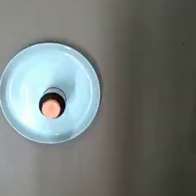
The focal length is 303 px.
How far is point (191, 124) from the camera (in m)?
0.574
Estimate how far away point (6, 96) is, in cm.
55.9
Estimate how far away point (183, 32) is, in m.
0.536
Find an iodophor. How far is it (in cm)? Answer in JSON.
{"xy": [52, 105], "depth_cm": 47.0}
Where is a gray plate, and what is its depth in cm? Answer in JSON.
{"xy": [77, 76], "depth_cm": 55.3}
